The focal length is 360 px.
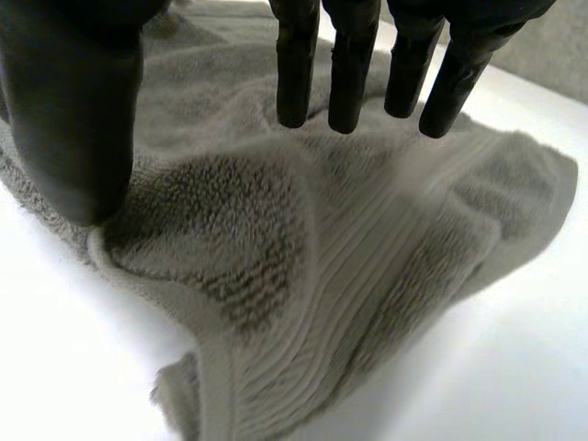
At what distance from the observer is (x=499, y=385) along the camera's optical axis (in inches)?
9.23

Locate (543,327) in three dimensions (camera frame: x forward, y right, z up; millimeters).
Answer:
(264, 186, -81)

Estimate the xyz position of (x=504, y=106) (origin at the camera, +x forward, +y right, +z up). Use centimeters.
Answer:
(51.0, 30.4, 15.8)

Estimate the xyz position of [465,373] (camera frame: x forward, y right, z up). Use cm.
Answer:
(23.8, 11.6, -10.3)

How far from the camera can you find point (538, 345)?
0.833 feet

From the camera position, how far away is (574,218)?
1.124 ft

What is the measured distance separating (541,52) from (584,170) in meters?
0.273

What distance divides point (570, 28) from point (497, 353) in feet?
1.816

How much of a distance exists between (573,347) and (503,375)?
0.064 meters

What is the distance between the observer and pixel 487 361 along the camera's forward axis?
244mm

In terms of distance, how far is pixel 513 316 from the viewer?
266 millimetres

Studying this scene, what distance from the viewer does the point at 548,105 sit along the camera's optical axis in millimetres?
538

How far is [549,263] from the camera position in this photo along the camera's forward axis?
0.993 feet

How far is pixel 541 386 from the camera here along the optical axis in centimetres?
23.7

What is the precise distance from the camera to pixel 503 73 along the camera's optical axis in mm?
611
